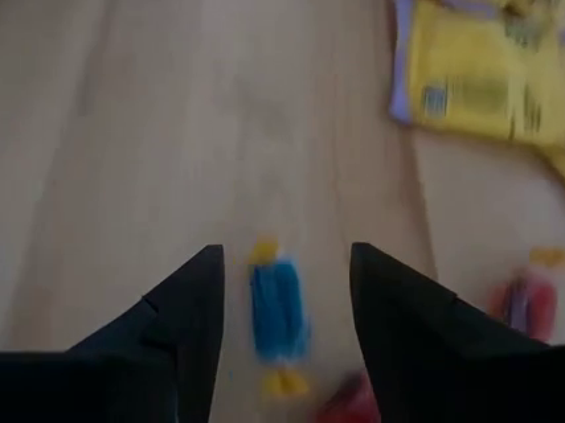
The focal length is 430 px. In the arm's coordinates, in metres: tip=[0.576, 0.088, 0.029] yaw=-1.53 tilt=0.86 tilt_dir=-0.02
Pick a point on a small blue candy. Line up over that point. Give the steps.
Small blue candy: at (275, 311)
Where the gripper would land: (265, 287)
Gap right in the picture: about 0.003 m
Gap up in the picture: about -0.007 m
Picture right, in the arm's axes = (cos(yaw), sin(yaw)) = (cos(-1.53), sin(-1.53)) = (0.041, -0.999)
Picture up, in the arm's axes = (-sin(yaw), cos(yaw)) = (0.999, 0.041)
Move = gap right * picture right + gap up * picture up = 0.003 * (0.041, -0.999) + (-0.007) * (0.999, 0.041) = (-0.007, -0.003) m
Goal = tip + move = (0.576, 0.088) + (-0.007, -0.003) = (0.569, 0.085) m
Distance to move = sqrt((-0.007)^2 + (-0.003)^2) = 0.008 m
Lined up before moving (within 0.02 m)? 0.008 < 0.02, so yes
